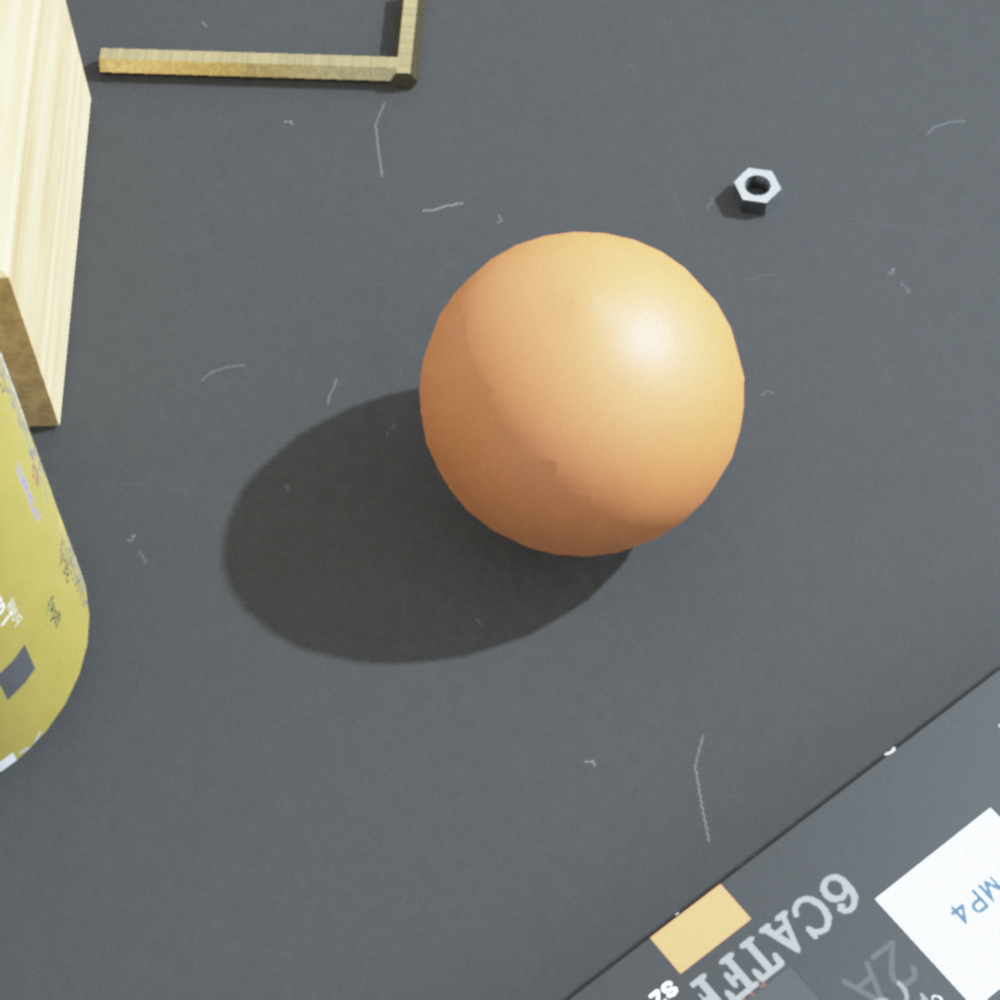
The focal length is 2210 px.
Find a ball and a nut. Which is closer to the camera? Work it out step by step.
Ball: at (581, 394), depth: about 42.3 cm
Nut: at (756, 182), depth: about 52.4 cm
Compare the depths: 42.3 < 52.4
Closer to the camera: ball
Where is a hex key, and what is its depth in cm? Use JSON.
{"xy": [283, 64], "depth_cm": 54.1}
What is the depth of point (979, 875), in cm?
40.9
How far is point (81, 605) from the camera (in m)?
0.454
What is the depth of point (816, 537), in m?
0.476
